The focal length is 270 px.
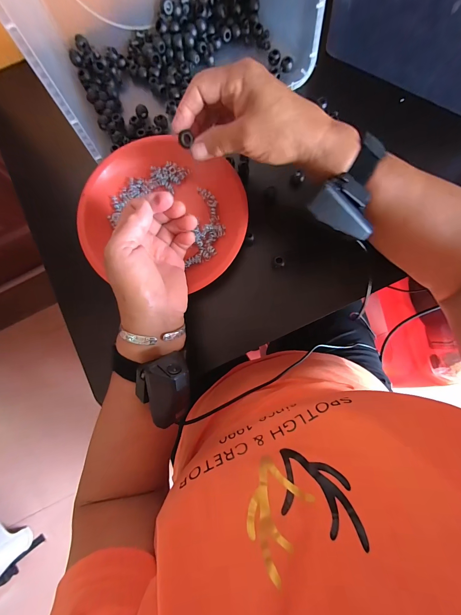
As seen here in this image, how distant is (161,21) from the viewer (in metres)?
0.352

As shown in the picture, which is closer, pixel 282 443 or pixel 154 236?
pixel 282 443

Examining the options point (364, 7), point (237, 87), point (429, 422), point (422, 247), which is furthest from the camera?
point (364, 7)

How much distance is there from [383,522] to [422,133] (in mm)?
548

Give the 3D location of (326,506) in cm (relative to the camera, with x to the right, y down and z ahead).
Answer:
(6.6, 13.8, 18.3)

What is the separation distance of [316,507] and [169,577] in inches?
4.16

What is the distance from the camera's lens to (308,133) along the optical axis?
235 millimetres

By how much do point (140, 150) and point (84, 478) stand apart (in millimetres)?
382

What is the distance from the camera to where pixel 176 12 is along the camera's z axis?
0.352 meters

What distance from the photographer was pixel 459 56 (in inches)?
12.06

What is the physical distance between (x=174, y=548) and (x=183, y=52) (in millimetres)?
531

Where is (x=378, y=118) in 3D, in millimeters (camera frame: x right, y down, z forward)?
(261, -332, 494)

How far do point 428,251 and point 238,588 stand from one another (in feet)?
1.017

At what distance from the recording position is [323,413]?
0.782 ft

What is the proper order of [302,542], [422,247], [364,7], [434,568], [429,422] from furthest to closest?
1. [364,7]
2. [422,247]
3. [429,422]
4. [302,542]
5. [434,568]

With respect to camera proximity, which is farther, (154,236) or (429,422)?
(154,236)

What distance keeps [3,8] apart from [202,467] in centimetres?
39.2

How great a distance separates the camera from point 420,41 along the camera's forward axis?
1.020 ft

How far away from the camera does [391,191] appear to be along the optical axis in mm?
247

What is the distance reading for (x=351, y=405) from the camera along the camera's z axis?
0.238m

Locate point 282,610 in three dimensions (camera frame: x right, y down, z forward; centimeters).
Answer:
(2.9, 16.7, 14.4)

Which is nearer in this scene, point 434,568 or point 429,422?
point 434,568

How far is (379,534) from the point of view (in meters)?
0.163
